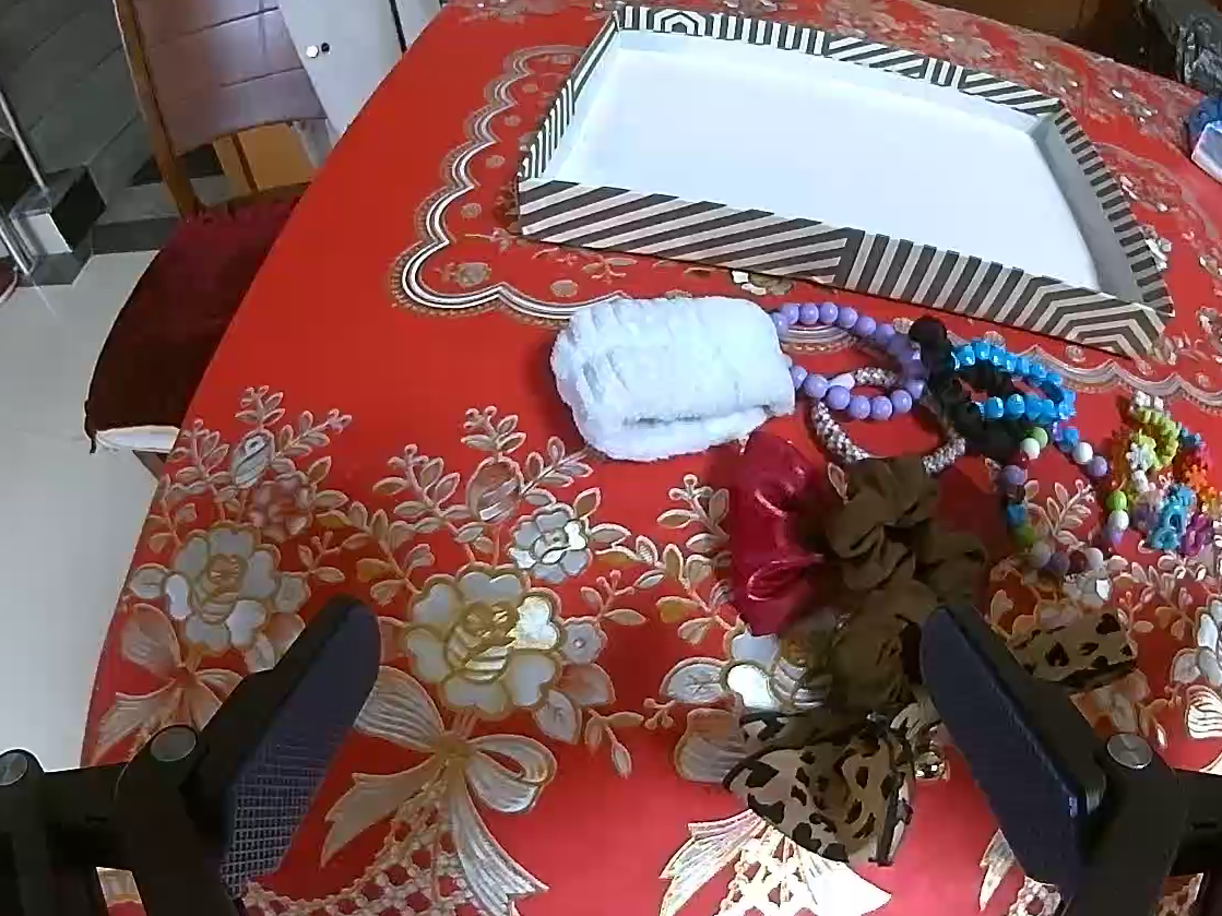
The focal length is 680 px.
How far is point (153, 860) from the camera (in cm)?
4.5
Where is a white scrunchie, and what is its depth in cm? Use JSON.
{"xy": [669, 376], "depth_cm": 21.8}
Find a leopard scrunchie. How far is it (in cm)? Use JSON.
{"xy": [822, 780], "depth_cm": 15.8}
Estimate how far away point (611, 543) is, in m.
0.223
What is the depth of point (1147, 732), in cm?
18.4
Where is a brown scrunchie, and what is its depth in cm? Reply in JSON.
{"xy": [888, 545], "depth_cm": 18.6}
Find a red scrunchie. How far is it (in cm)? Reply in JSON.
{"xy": [773, 534], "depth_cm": 21.0}
